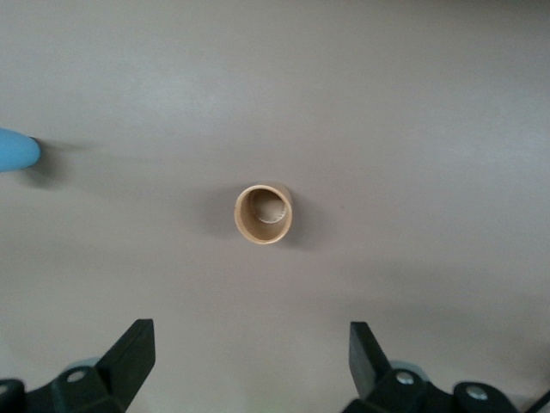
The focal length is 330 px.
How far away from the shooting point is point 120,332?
63.6cm

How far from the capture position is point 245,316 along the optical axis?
2.021ft

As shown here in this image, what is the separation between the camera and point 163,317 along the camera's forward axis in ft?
2.053

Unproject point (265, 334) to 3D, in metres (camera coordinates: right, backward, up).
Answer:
(-0.022, -0.619, -0.236)

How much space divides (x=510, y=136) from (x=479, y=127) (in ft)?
0.173

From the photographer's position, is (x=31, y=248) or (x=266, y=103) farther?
(x=31, y=248)

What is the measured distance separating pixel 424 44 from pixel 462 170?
215 mm

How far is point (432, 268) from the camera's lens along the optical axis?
1.908ft

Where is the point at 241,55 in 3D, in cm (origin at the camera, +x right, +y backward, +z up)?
(-5.9, -54.6, 25.1)

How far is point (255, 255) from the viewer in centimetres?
59.7

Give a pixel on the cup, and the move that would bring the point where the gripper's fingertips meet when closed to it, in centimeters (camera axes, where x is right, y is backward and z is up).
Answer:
(16,150), offset (-41.0, -36.8, 15.3)

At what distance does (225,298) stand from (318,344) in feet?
0.633

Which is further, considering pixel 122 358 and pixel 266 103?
pixel 266 103

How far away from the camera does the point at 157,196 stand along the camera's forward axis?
1.938 feet

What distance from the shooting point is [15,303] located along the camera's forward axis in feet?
2.095

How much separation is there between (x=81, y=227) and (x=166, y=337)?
26.0 cm

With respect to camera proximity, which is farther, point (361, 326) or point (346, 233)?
point (346, 233)

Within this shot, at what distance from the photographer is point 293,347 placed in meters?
0.620
